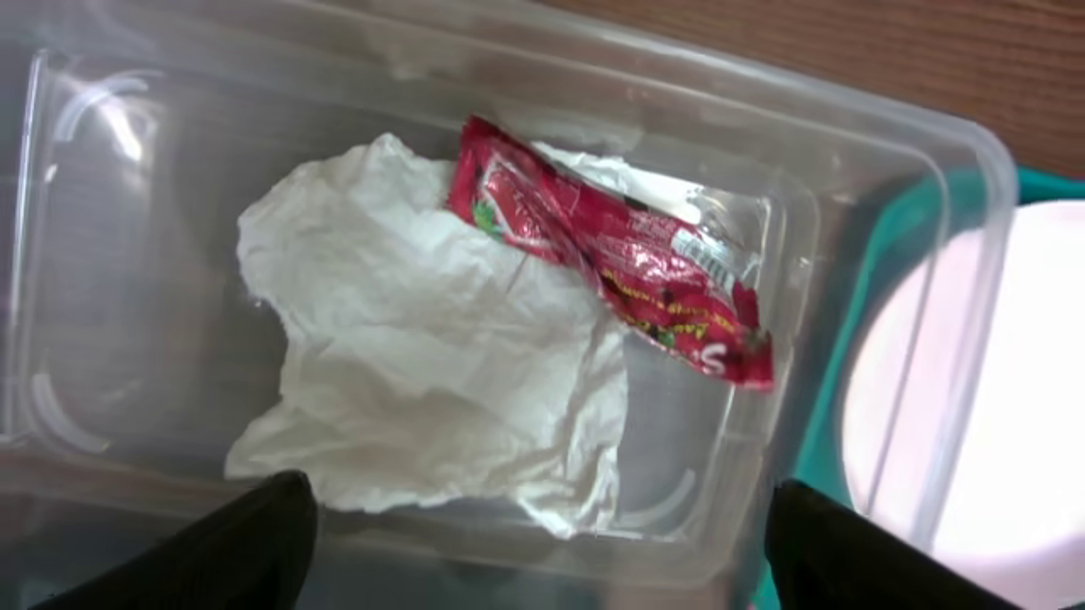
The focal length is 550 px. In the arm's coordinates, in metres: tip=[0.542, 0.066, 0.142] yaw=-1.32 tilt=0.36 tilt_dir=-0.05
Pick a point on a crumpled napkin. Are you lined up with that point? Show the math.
Crumpled napkin: pixel (424, 356)
Going straight down, the gripper lands at: (508, 367)
Gap right in the picture ≈ -0.031 m
Gap up in the picture ≈ 0.005 m
Picture right, in the arm's axes = (cos(yaw), sin(yaw)) = (cos(-1.32), sin(-1.32)) = (0.248, -0.969)
Picture up, in the arm's axes = (-sin(yaw), cos(yaw)) = (0.969, 0.248)
Move = gap right × picture right + gap up × picture up = -0.031 × (0.248, -0.969) + 0.005 × (0.969, 0.248) = (-0.003, 0.031) m
New position = tip + move = (0.542, 0.066) + (-0.003, 0.031) = (0.539, 0.097) m
Distance to move = √((-0.003)² + 0.031²) = 0.031 m
Lined up (within 0.02 m)? 0.031 ≥ 0.02, so no
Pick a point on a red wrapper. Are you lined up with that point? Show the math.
Red wrapper: pixel (619, 255)
Going straight down, the gripper lands at: (508, 367)
Gap right in the picture ≈ 0.041 m
Gap up in the picture ≈ 0.041 m
Picture right, in the arm's axes = (cos(yaw), sin(yaw)) = (cos(-1.32), sin(-1.32)) = (0.248, -0.969)
Picture up, in the arm's axes = (-sin(yaw), cos(yaw)) = (0.969, 0.248)
Move = gap right × picture right + gap up × picture up = 0.041 × (0.248, -0.969) + 0.041 × (0.969, 0.248) = (0.050, -0.030) m
New position = tip + move = (0.542, 0.066) + (0.050, -0.030) = (0.592, 0.036) m
Distance to move = √(0.050² + (-0.030)²) = 0.058 m
Lined up (within 0.02 m)? 0.058 ≥ 0.02, so no
